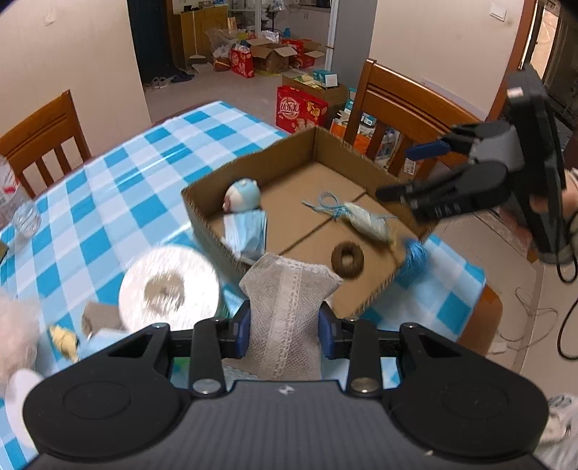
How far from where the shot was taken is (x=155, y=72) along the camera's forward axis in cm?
275.0

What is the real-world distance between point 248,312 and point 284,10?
4791 mm

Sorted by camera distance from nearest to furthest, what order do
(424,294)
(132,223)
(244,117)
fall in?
(424,294) < (132,223) < (244,117)

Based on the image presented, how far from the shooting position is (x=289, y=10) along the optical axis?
318.5cm

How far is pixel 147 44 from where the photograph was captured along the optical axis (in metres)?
2.492

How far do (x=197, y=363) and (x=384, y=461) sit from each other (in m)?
0.053

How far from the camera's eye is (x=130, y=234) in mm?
367

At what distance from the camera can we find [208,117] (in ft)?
1.893

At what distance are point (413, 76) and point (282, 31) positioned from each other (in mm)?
3335

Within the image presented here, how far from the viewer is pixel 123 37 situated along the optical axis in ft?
3.869

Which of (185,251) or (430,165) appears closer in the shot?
(185,251)

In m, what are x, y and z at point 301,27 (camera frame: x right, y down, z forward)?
(0.241, -3.497, 3.357)

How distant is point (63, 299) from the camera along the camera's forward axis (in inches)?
11.45

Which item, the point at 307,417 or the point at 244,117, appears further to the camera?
the point at 244,117

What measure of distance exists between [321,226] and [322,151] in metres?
0.147

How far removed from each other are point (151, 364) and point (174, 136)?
0.576 m

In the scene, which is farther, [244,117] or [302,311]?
[244,117]

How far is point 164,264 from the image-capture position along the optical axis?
22.8cm

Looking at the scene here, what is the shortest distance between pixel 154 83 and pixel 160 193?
10.214 ft

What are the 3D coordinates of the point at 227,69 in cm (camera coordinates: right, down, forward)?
(-74.2, -214.8, 280.3)

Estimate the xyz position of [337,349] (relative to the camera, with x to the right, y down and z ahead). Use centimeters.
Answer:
(1.9, 4.0, 9.3)

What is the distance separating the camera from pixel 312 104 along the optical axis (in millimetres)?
1554

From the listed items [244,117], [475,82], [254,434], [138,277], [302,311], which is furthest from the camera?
[475,82]
